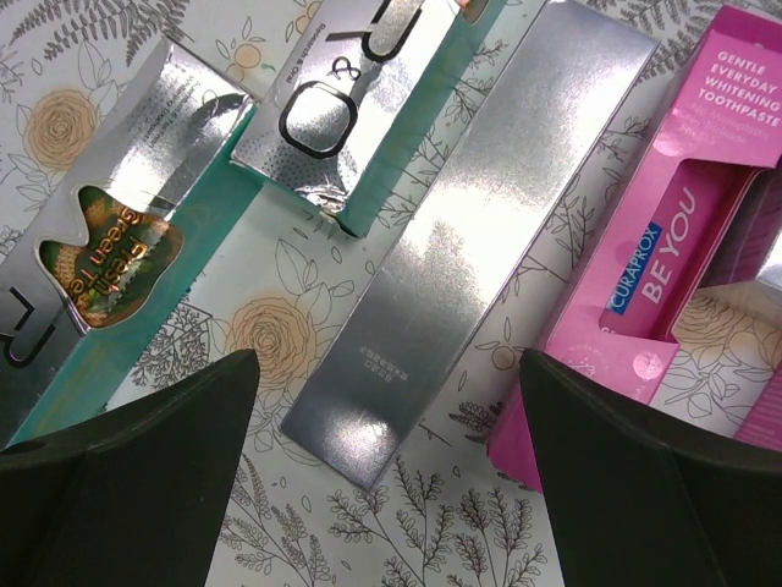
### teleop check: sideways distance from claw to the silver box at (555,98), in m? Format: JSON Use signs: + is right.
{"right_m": 0.052}

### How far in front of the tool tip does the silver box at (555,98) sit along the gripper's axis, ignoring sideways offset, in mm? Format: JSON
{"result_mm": 62}

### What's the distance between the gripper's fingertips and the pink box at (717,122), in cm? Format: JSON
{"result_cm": 12.8}

